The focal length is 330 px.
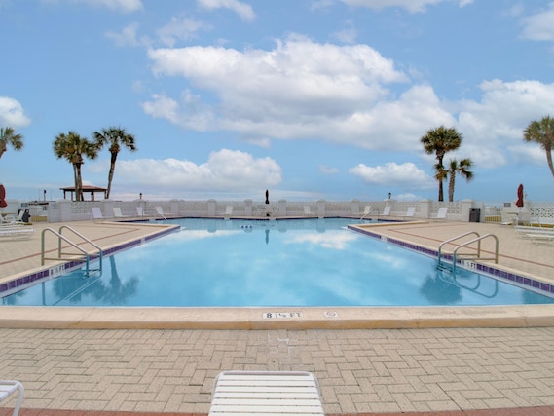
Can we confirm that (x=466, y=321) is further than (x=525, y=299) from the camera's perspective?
No

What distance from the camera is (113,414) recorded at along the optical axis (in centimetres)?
219

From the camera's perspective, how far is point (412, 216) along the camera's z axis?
880 inches

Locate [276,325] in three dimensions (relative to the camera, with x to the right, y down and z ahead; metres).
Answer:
(-0.01, 1.28, 3.63)

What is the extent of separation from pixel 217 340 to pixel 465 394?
215 cm

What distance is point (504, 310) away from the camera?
4180mm

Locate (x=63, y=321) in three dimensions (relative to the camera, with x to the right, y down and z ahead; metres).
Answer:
(-2.36, 1.26, 3.60)

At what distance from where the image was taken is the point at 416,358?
3.07m

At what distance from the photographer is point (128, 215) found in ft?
75.2

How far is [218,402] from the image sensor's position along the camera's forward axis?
5.81 ft

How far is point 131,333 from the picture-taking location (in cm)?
347

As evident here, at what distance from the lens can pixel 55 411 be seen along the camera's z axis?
2.21 meters

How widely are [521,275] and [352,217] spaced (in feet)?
57.4

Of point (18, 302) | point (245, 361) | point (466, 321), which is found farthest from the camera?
point (18, 302)

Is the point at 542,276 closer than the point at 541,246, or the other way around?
the point at 542,276

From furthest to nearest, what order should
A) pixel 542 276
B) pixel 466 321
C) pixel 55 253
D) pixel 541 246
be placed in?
pixel 541 246
pixel 55 253
pixel 542 276
pixel 466 321

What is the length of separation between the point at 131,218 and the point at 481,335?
2098 centimetres

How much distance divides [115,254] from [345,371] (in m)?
8.18

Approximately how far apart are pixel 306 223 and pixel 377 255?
10.0 m

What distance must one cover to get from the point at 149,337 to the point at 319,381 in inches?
71.0

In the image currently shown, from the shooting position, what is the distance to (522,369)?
2929mm

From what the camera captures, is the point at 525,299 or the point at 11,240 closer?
the point at 525,299

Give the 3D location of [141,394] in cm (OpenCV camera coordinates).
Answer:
(-100, 137, 242)
